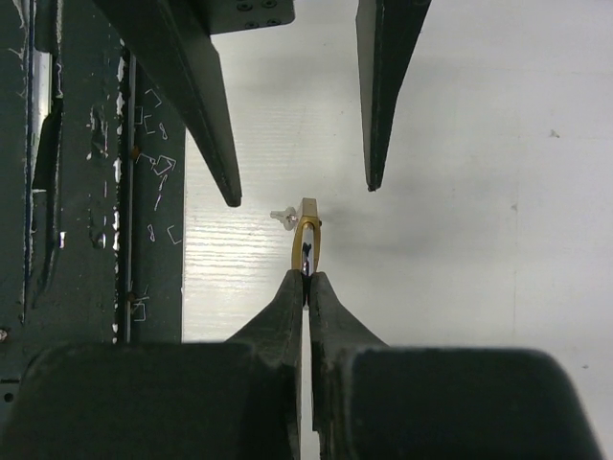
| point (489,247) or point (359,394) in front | Point (359,394) |
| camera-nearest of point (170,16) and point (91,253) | Point (170,16) |
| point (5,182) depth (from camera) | 0.251 m |
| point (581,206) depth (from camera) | 0.273 m |
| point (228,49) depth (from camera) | 0.262 m |
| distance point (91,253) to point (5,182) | 0.074 m |
